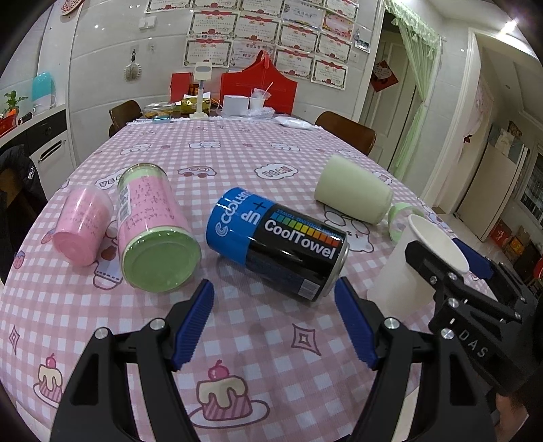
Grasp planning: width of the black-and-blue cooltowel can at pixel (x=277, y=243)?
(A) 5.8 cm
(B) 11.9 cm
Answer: (A) 5.8 cm
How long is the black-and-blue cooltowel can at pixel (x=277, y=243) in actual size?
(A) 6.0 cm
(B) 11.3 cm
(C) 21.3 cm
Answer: (B) 11.3 cm
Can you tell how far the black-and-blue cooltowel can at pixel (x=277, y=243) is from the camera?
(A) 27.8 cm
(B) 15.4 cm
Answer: (B) 15.4 cm
